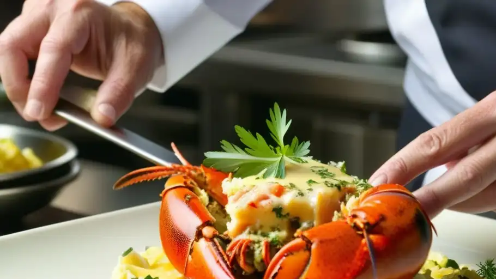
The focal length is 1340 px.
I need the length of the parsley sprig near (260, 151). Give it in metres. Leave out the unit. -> 0.07
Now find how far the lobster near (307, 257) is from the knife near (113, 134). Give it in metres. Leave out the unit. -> 0.25
